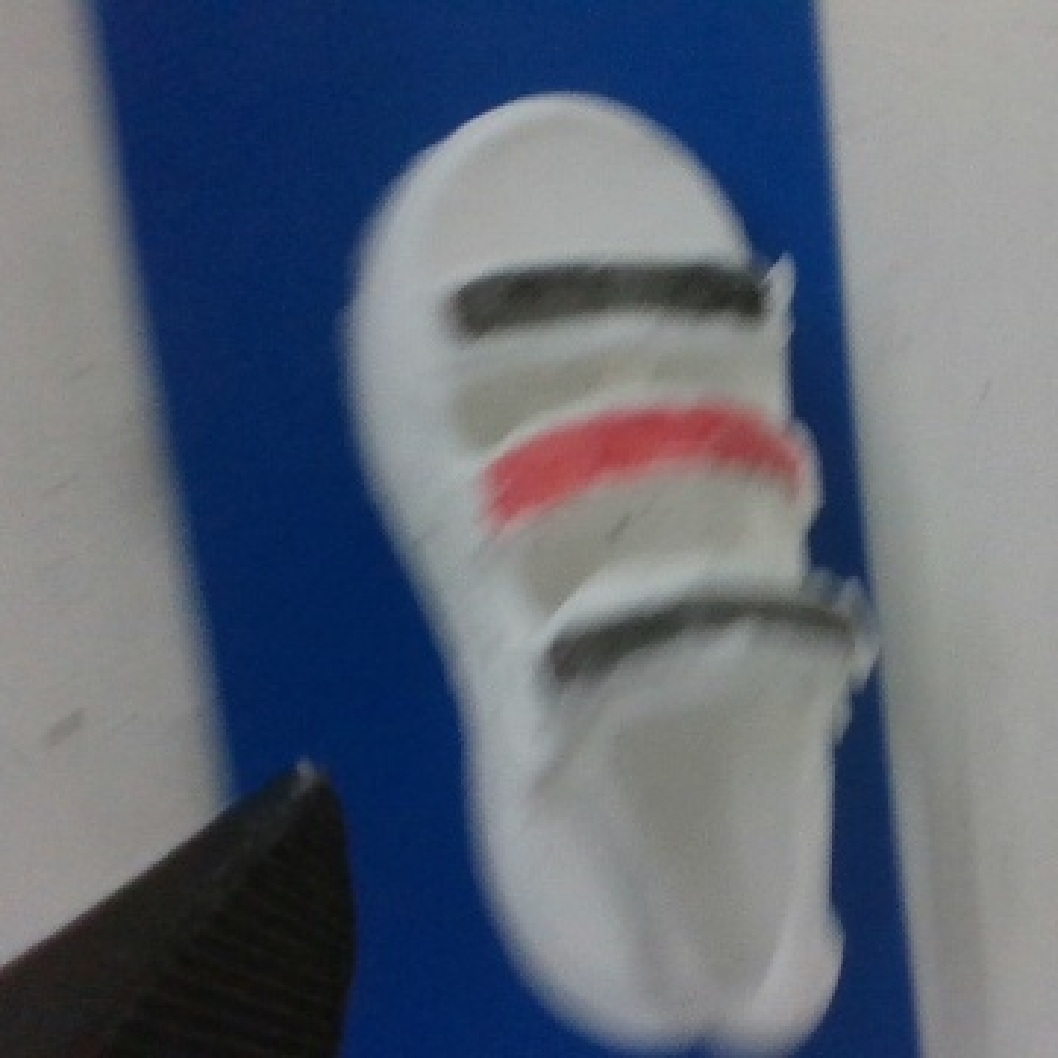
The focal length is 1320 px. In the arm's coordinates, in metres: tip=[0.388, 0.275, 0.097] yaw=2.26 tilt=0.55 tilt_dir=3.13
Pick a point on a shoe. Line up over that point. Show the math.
Shoe: at (624, 648)
Where the gripper would land: (576, 813)
Offset right in the picture: about 0.004 m
Offset up in the picture: about 0.020 m
Picture right, in the arm's axes = (cos(yaw), sin(yaw)) = (cos(2.26), sin(2.26)) = (-0.636, 0.772)
Picture up, in the arm's axes = (-sin(yaw), cos(yaw)) = (-0.772, -0.636)
Move = offset right * picture right + offset up * picture up = 0.004 * (-0.636, 0.772) + 0.020 * (-0.772, -0.636) = (-0.018, -0.010) m
Target = tip + move = (0.388, 0.275) + (-0.018, -0.010) = (0.370, 0.265) m
Distance to move = sqrt((-0.018)^2 + (-0.010)^2) = 0.021 m
Lined up to begin with (within 0.02 m)? 0.021 >= 0.02, so no
